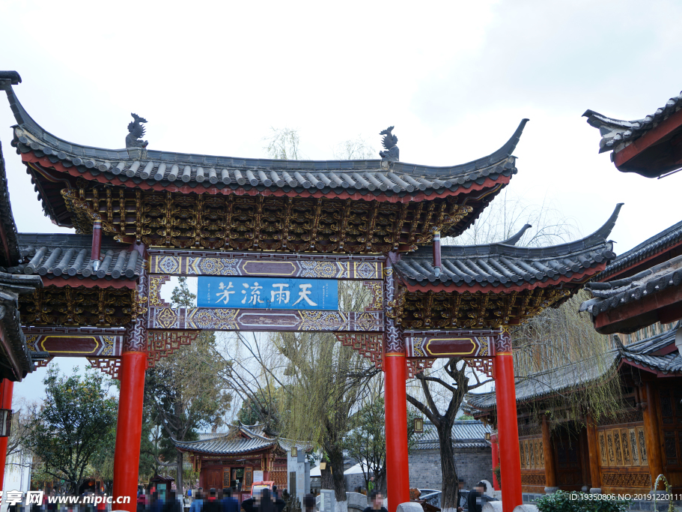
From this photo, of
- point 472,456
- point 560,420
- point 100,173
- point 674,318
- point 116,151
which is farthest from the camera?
point 472,456

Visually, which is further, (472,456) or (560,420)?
(472,456)

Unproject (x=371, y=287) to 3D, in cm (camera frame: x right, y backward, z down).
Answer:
(47, -964, 48)

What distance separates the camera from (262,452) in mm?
30783

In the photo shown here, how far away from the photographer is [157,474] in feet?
116

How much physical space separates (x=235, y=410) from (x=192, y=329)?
10676 millimetres

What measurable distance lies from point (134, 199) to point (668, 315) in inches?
267

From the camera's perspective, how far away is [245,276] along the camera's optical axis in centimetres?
925

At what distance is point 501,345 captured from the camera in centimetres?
955

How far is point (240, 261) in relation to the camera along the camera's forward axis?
932 cm

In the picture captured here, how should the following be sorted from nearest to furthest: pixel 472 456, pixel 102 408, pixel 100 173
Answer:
pixel 100 173
pixel 102 408
pixel 472 456

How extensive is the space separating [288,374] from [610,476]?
8533 mm

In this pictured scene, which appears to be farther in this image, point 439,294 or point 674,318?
point 439,294

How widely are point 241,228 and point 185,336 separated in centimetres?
175

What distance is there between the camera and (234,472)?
3307 centimetres

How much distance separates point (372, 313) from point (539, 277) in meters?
2.44

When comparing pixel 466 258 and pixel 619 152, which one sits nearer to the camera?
pixel 619 152

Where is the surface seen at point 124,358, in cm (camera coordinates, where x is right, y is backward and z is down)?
(-296, -880, 141)

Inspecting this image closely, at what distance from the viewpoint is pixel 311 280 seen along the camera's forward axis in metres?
9.39

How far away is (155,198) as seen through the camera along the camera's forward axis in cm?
883

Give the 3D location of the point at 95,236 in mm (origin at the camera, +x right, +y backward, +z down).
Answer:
(-3430, -8980, -272)

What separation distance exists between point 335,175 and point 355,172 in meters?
0.66

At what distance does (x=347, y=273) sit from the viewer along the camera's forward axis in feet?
31.2
